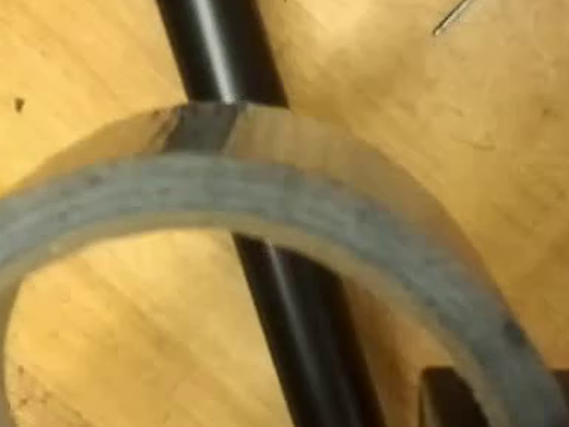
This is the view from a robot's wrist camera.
1. Verify: the spot at 93,198 has smaller depth from the camera than the spot at 513,207.
(1) Yes
(2) No
1
2. Verify: the spot at 460,277 has smaller depth from the camera than the spot at 523,62.
(1) Yes
(2) No
1
3. Estimate the camera's range to the spot at 42,328.
(1) 38.2 centimetres
(2) 6.3 centimetres
(3) 20.9 centimetres
(4) 11.5 centimetres
1
4. How far does the spot at 416,380 lie from the point of view of this shot?
(1) 36.1 centimetres
(2) 15.9 centimetres
(3) 24.0 centimetres
1
5. Along the viewing direction, how far away is the spot at 489,135?
(1) 22.7 centimetres
(2) 34.1 centimetres
(3) 51.1 centimetres
(4) 15.2 centimetres
2
